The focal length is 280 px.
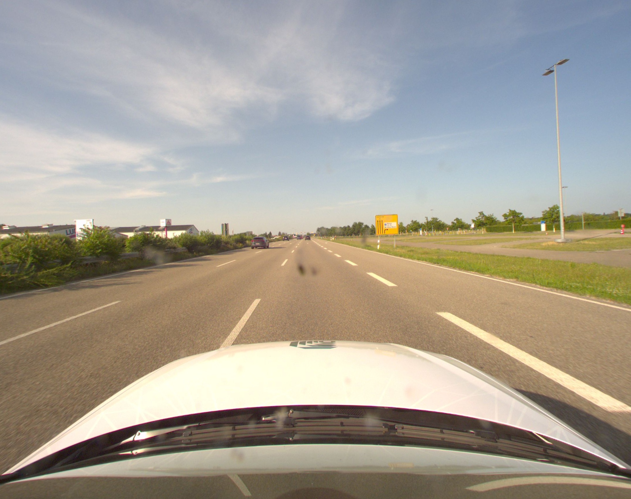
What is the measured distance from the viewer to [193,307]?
6.22 meters

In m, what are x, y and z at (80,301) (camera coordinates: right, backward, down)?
(-6.07, -7.14, 1.30)

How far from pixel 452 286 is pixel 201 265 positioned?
42.3ft

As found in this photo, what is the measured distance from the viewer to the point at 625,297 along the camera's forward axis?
6315 mm

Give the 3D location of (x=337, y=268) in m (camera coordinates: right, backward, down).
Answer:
(1.00, -13.40, 0.86)

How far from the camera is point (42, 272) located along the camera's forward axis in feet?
29.9

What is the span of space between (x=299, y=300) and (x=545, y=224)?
88.3 m

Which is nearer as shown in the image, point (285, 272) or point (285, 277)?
point (285, 277)

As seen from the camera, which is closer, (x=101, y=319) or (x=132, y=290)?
(x=101, y=319)

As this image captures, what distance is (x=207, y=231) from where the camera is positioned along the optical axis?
96.0 ft

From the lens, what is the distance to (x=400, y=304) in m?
6.28

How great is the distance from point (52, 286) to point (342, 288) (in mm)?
9551

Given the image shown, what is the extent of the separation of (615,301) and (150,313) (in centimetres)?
989

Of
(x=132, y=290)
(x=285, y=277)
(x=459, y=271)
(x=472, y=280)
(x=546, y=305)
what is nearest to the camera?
(x=546, y=305)

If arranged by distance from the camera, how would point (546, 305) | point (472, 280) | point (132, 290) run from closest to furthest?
1. point (546, 305)
2. point (132, 290)
3. point (472, 280)

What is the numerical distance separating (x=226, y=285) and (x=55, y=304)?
13.8 ft

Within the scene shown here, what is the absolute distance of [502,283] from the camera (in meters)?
8.68

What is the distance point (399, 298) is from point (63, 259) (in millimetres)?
13060

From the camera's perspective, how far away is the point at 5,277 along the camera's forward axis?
345 inches

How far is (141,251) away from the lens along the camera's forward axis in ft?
54.5

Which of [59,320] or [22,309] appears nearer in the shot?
[59,320]

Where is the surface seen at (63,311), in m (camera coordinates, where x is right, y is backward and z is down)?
(-5.55, -6.10, 1.33)

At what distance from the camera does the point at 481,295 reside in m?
7.13
